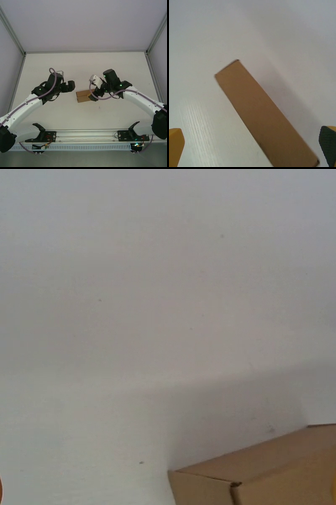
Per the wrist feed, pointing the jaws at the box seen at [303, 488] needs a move down.
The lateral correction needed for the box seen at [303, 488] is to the right.
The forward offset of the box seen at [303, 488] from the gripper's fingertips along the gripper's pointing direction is 60 millimeters.
